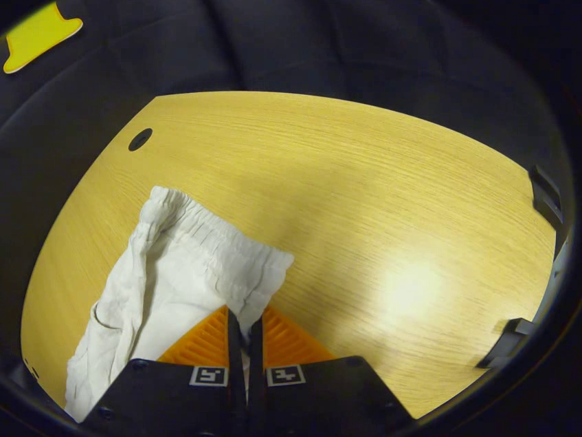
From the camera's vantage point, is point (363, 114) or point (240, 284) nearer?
point (240, 284)

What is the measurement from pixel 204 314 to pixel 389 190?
0.538 feet

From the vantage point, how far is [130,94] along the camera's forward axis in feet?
1.051

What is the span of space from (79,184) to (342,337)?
51.5 centimetres

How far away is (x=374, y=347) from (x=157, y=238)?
0.616 feet

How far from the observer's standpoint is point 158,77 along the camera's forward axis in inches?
13.70

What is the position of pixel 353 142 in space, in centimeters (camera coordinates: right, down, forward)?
(5.8, -7.3, 18.0)

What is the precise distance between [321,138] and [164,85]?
47.1 centimetres

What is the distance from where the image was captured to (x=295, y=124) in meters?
0.207

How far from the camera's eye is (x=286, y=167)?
18.6cm

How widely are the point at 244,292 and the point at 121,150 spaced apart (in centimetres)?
37.7

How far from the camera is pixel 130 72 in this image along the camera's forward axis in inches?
10.97

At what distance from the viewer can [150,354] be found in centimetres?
11.8

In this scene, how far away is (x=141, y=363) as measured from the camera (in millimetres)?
51

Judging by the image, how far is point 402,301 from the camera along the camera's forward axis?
120 mm

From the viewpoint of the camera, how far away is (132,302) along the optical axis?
13.9 centimetres

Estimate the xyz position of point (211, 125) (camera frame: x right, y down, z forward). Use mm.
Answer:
(-98, -138, 251)

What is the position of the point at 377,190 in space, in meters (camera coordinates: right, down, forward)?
(0.066, -0.023, 0.155)

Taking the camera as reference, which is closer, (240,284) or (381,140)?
(240,284)

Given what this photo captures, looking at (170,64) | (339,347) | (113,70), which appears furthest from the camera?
(170,64)

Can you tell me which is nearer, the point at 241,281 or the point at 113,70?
the point at 241,281

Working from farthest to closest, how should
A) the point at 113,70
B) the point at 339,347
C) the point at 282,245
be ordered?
the point at 113,70
the point at 282,245
the point at 339,347

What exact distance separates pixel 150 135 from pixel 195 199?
214mm
